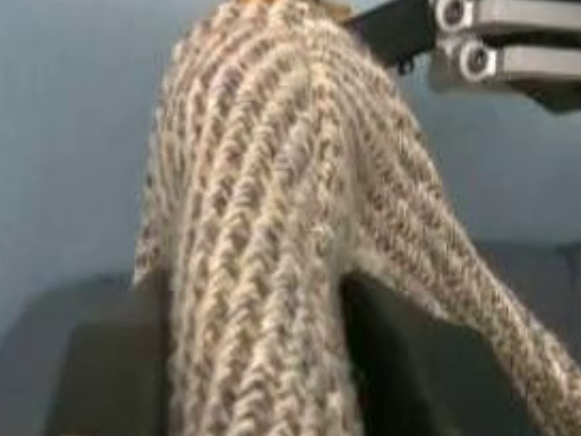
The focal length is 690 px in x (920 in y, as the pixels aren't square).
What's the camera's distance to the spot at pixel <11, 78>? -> 22.5 inches.
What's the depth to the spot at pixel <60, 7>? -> 21.7 inches.
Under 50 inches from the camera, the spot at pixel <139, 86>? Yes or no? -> Yes.
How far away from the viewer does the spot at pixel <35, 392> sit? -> 24.0 inches.
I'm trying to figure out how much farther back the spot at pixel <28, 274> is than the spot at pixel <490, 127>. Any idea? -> 3.5 inches.
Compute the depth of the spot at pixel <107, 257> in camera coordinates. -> 26.2 inches.
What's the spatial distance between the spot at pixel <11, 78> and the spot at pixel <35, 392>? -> 8.4 inches.
